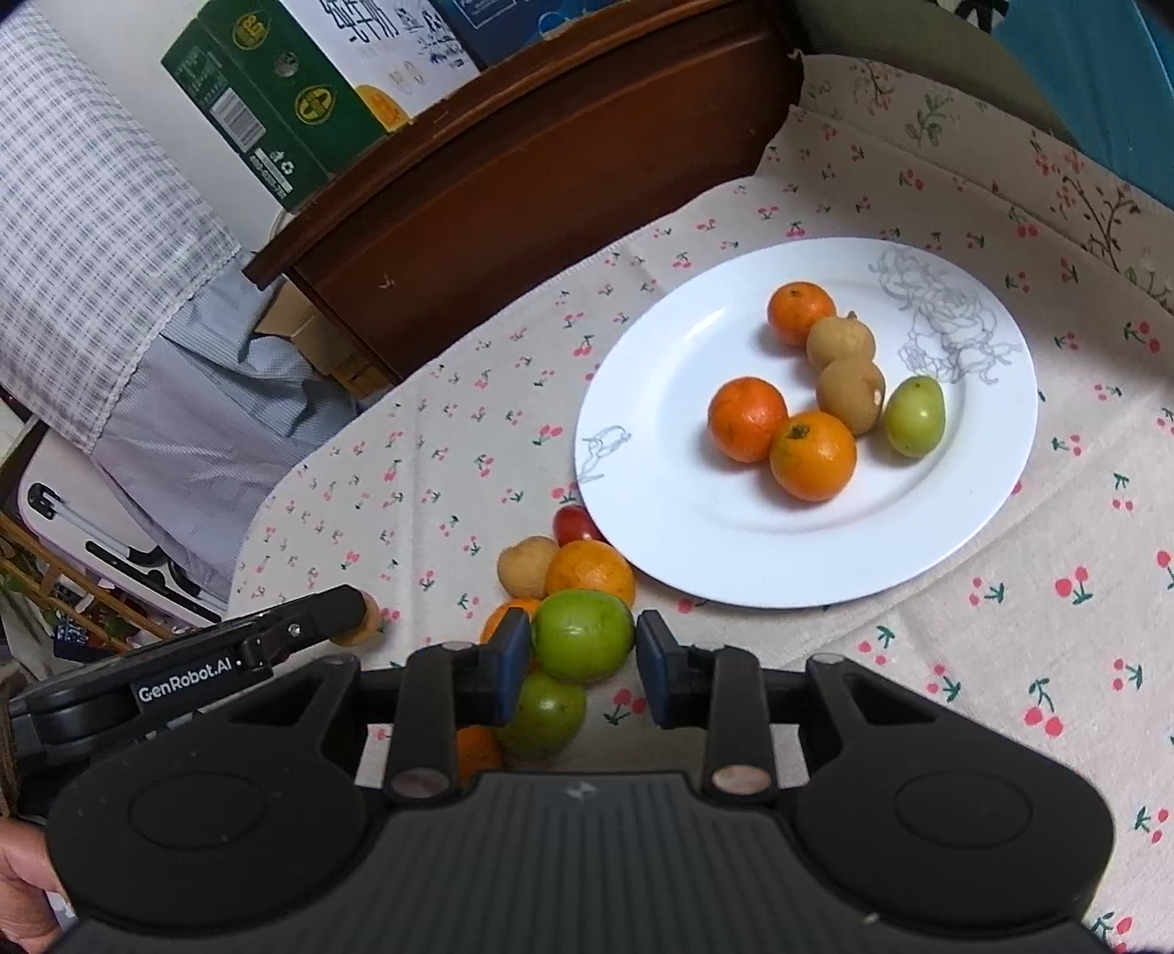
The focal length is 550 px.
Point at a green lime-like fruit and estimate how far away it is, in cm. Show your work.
Location: (581, 635)
Edge pixels: (583, 588), (583, 685)
Span in the image = 685 - 588 = 97 px
Physical span ≈ 2.7 cm
Depth = focal length × physical span / span in the image = 550 × 2.7 / 97 = 15.3 cm
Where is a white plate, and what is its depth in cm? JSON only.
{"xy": [660, 529], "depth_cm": 20.5}
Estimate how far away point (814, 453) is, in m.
0.170
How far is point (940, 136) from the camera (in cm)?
18.6
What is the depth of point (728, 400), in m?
0.200
